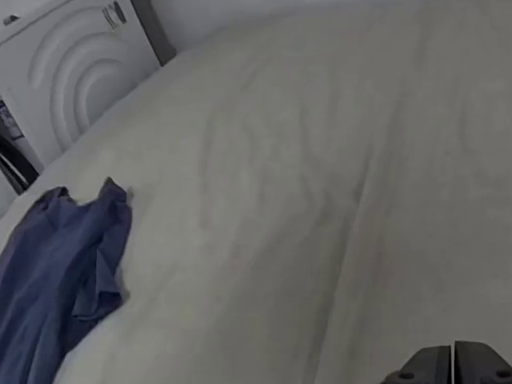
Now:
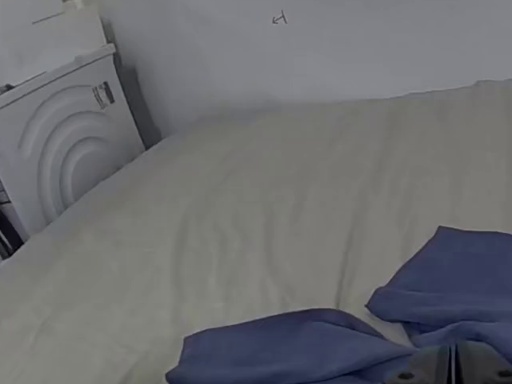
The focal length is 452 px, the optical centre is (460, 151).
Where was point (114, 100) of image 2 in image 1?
[125, 19]
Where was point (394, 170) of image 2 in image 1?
[436, 55]
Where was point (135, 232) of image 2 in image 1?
[156, 144]
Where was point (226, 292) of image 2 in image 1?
[260, 191]
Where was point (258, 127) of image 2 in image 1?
[281, 29]
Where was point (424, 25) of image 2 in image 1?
out of view
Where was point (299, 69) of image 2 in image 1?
out of view
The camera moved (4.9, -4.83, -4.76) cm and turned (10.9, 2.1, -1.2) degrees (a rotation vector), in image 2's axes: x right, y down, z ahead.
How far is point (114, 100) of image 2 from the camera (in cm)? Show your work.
Same point in image 1: (125, 19)
Lens distortion: too large to triangulate
Estimated depth ≈ 118.1 cm
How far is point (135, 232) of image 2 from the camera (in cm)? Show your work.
Same point in image 1: (156, 144)
Lens distortion: too large to triangulate
Estimated depth ≈ 68.5 cm
